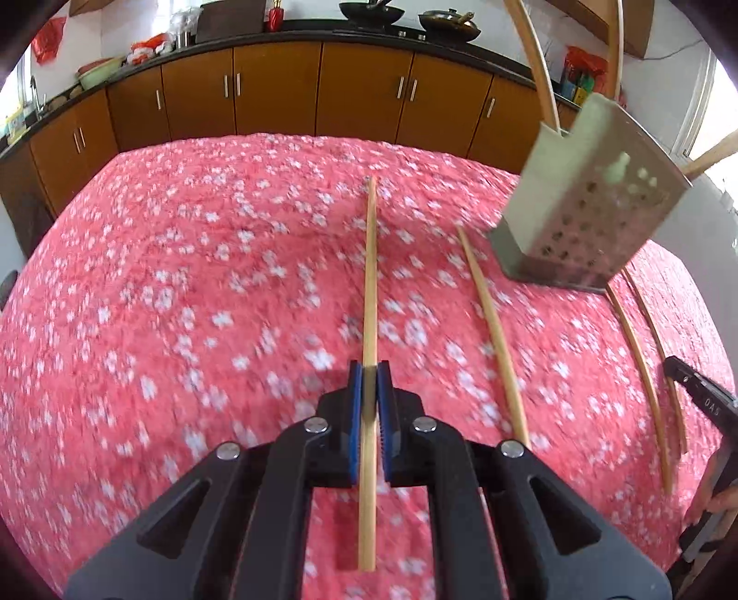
**the wooden chopstick located at 370,257 vs pixel 484,374, which is further away
A. the wooden chopstick located at 370,257 B. pixel 484,374**
A

**pixel 442,321 vs pixel 401,128, which is further away
A. pixel 442,321 B. pixel 401,128**
B

**pixel 354,104 vs the perforated metal utensil holder located at 594,197, which is further away
A. the perforated metal utensil holder located at 594,197 B. pixel 354,104**
B

**the red flowered tablecloth located at 184,276 vs pixel 366,442, which is further away
A. the red flowered tablecloth located at 184,276 B. pixel 366,442**
A

**What's the depth to pixel 237,344?
A. 0.07 metres B. 0.13 metres**
B

